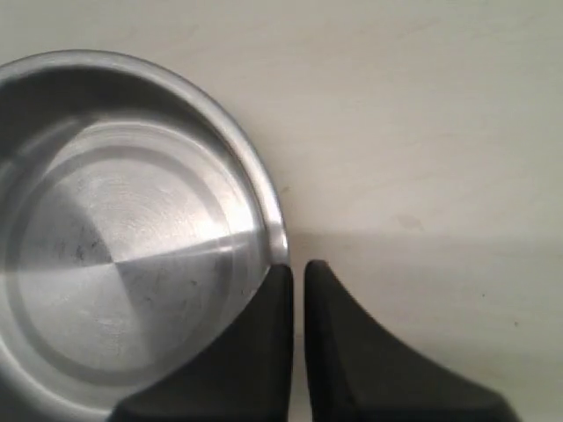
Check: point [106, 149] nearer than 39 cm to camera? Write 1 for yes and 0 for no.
1

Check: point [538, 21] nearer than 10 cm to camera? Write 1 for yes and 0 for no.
0

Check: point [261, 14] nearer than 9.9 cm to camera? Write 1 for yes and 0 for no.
0

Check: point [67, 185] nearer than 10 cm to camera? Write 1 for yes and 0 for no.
0

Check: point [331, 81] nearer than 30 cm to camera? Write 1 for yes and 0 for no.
1

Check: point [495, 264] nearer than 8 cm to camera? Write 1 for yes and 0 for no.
0

